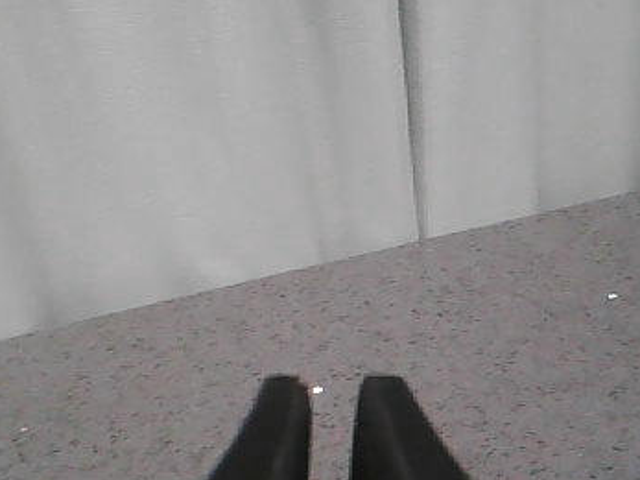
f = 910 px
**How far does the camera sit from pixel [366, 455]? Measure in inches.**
It's roughly 3.8 in from the lens.

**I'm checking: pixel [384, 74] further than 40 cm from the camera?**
Yes

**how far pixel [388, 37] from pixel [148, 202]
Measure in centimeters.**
Looks like 17.9 cm.

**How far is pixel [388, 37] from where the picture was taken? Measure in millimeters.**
I'd say 545 mm.

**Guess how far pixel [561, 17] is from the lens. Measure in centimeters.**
Around 59.7 cm.

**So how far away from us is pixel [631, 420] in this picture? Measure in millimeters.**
I'd estimate 474 mm.

